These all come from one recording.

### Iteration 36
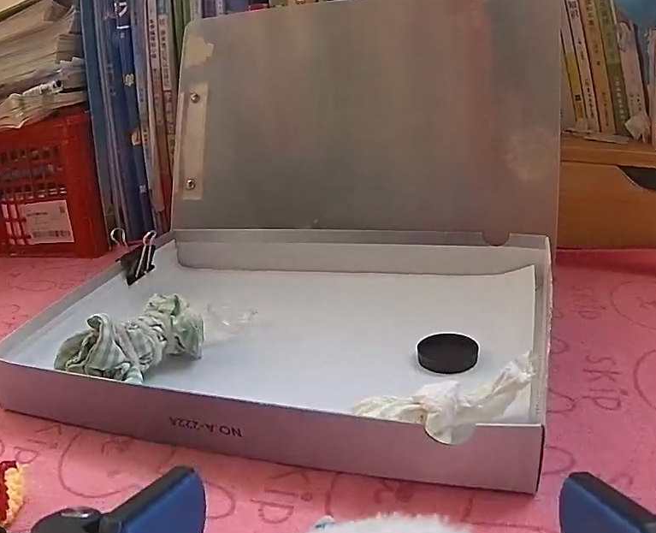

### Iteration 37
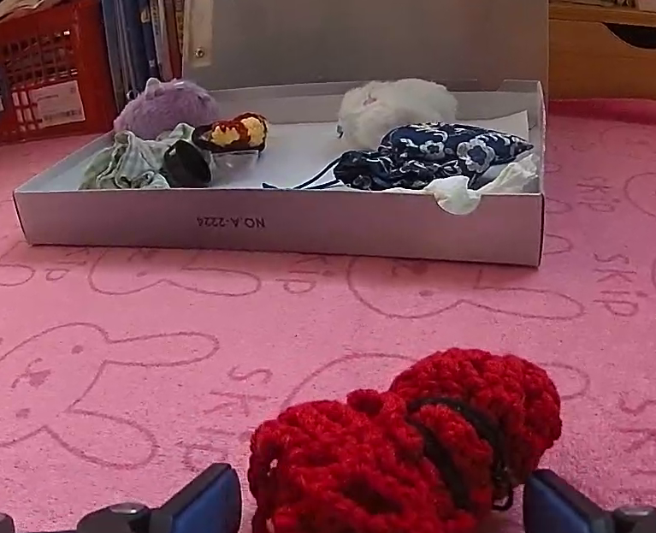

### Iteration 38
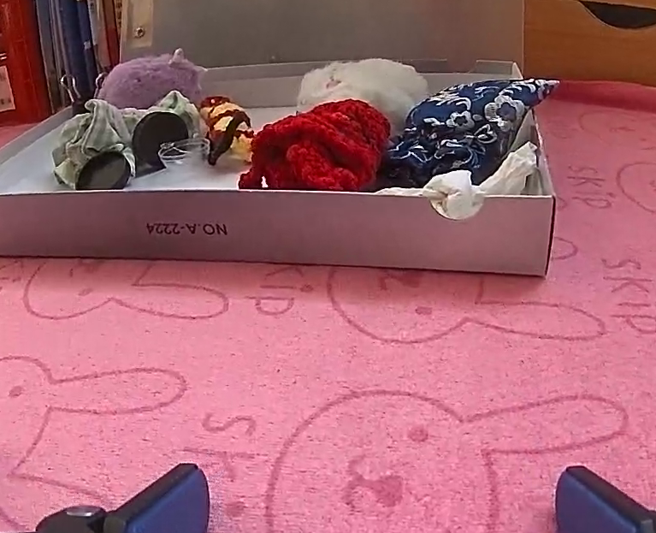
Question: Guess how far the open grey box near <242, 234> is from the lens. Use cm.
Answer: 25.9 centimetres

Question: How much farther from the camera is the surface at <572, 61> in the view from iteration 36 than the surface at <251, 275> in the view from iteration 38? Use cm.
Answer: 23.3 centimetres

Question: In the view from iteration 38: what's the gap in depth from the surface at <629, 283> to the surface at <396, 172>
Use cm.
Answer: 6.2 centimetres

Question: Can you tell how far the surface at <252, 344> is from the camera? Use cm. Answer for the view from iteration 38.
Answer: 21.9 centimetres

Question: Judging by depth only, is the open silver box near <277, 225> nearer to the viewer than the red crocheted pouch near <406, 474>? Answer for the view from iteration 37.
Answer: No

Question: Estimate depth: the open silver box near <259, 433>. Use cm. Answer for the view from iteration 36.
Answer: 27.0 centimetres

